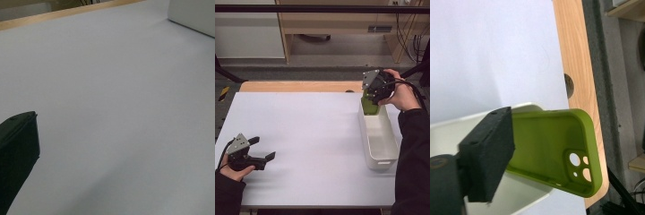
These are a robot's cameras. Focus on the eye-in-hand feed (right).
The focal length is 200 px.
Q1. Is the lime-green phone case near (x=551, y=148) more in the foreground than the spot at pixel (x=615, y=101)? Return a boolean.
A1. True

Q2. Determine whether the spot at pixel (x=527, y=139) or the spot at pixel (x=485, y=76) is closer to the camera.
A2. The spot at pixel (x=527, y=139)

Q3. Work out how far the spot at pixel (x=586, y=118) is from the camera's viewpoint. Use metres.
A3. ~0.148 m

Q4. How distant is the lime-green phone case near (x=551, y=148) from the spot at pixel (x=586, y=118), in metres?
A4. ~0.051 m

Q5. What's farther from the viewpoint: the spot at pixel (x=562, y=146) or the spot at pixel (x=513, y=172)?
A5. The spot at pixel (x=513, y=172)

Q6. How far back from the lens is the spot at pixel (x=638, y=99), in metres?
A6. ~1.576 m

